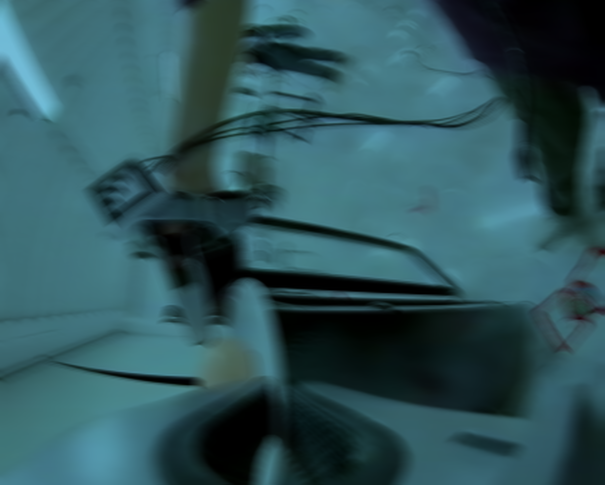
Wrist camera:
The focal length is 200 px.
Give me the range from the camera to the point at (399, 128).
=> Roughly 146.8 cm.
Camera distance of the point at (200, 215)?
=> Roughly 17.5 cm.
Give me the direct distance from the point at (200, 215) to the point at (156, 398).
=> Roughly 150.4 cm.
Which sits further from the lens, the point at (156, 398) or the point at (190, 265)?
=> The point at (156, 398).
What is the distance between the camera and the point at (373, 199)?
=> Roughly 166.0 cm.
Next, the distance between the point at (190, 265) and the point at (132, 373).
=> Roughly 187.2 cm.
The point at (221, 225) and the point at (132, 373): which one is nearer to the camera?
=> The point at (221, 225).
